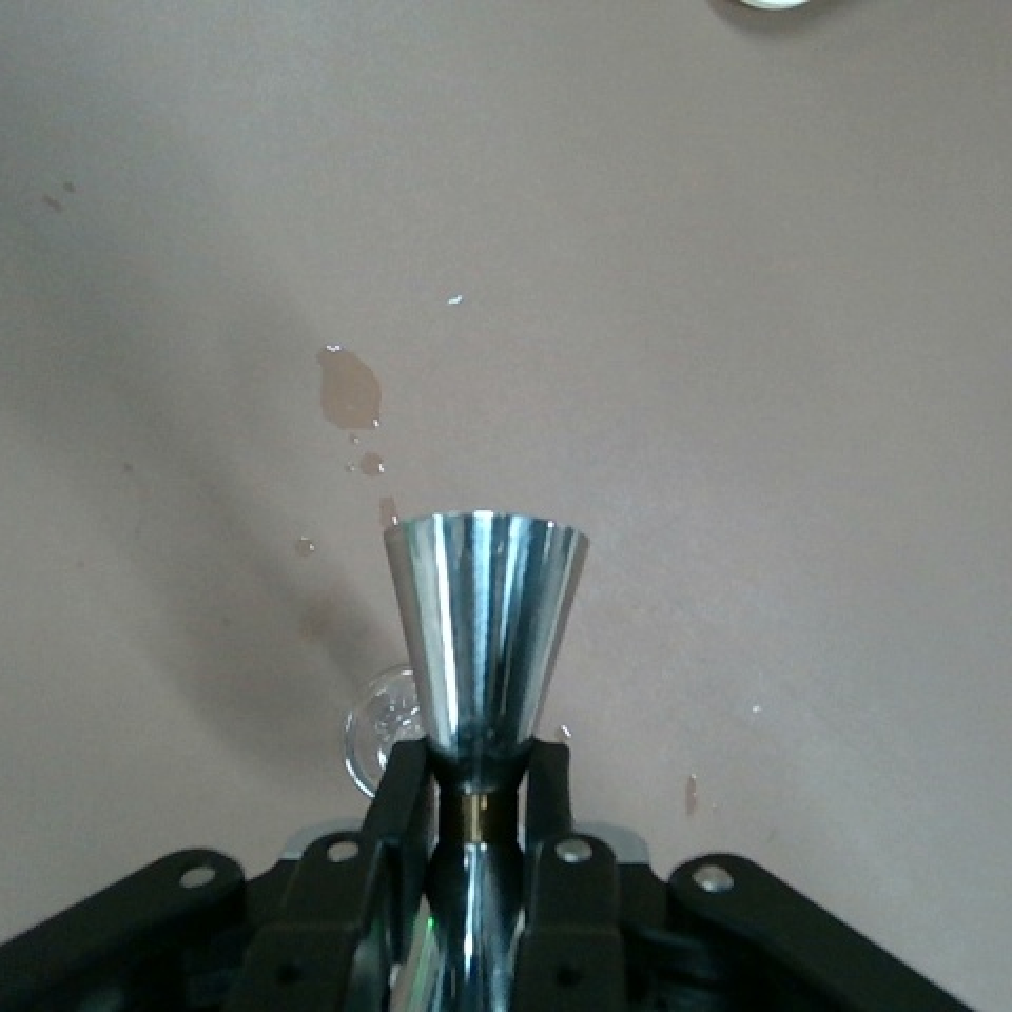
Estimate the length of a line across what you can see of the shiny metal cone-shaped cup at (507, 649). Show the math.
Actual span ≈ 4.4 cm
Endpoints: (480, 511), (526, 743)
Apparent span = √((526 - 480)² + (743 - 511)²) = 237 px
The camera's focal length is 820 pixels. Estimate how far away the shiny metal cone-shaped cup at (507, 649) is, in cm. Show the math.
Depth = focal length · actual span / apparent span = 820 · 4.4 / 237 = 15.2 cm
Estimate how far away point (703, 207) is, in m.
0.34
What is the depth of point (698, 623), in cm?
37.1
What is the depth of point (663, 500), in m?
0.36
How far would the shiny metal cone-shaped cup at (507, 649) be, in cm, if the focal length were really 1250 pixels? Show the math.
Depth = focal length · actual span / apparent span = 1250 · 4.4 / 237 = 23.2 cm
